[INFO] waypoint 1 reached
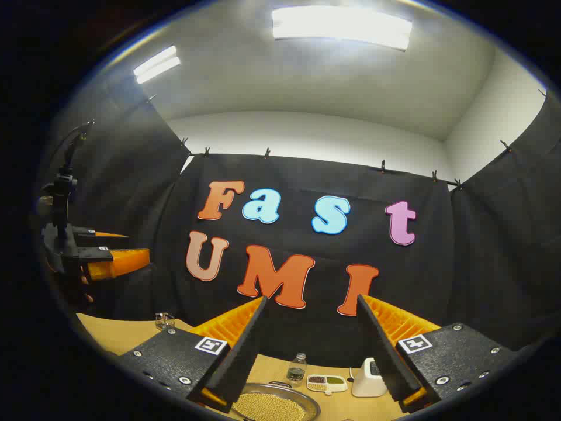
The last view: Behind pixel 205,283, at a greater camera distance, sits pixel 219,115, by 1537 millimetres.
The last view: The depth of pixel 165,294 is 801 millimetres.
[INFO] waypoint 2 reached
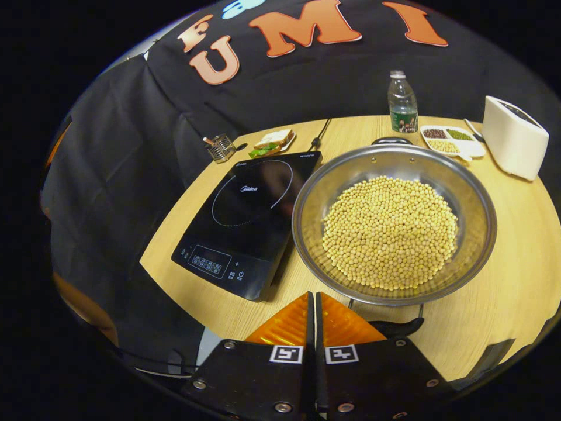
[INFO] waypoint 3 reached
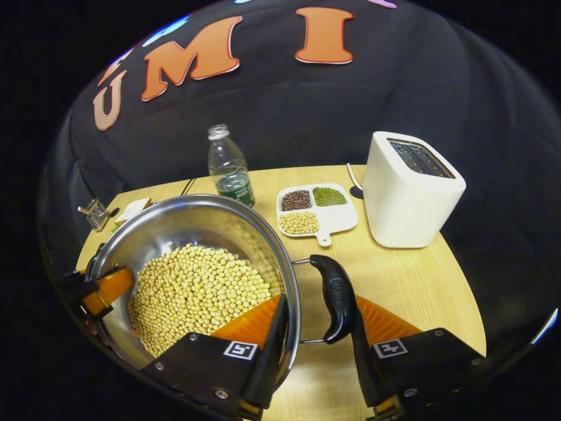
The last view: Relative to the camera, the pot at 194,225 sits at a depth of 234 millimetres.
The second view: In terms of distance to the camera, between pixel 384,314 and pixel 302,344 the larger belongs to pixel 384,314.
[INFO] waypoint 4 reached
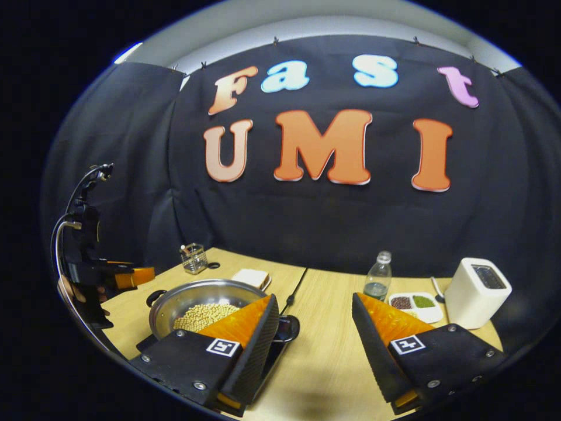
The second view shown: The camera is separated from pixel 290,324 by 90 millimetres.
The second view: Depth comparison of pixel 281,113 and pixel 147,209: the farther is pixel 147,209.
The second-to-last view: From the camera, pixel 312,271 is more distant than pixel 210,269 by 67 millimetres.
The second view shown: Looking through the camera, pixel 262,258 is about 254 millimetres away.
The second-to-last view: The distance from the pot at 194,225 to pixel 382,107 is 594 millimetres.
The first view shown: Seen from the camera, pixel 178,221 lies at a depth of 1011 millimetres.
